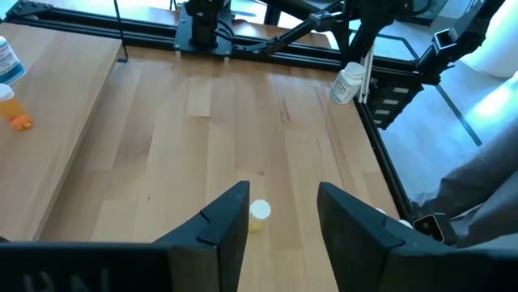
Does the robot need to move its hand up or down, as its camera sees things, to point at the white cap at (260, 207)? Reply in plain English. Move the hand down.
How far does the arm still need to advance before the fingertips are even with the white cap at (260, 207)? No need to be exact. Reply in plain English. Roughly 201 millimetres ahead of the tips.
Is the gap between the fingertips and the orange bottle at (13, 113) smaller than 200 millimetres? (yes/no) no
left/right distance from the fingertips to the white cap at (260, 207)
No need to be exact. Reply in plain English. Roughly 12 millimetres to the left for the white cap at (260, 207).
